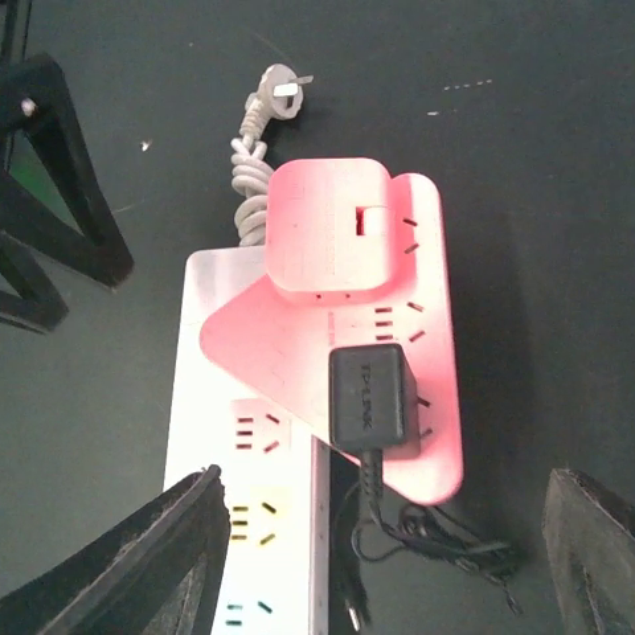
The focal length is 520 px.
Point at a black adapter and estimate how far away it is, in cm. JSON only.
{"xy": [372, 380], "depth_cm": 17.2}
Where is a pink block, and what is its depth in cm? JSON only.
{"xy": [355, 237], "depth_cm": 22.4}
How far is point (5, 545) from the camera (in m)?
0.291
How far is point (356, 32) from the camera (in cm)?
35.9
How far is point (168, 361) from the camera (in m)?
0.308
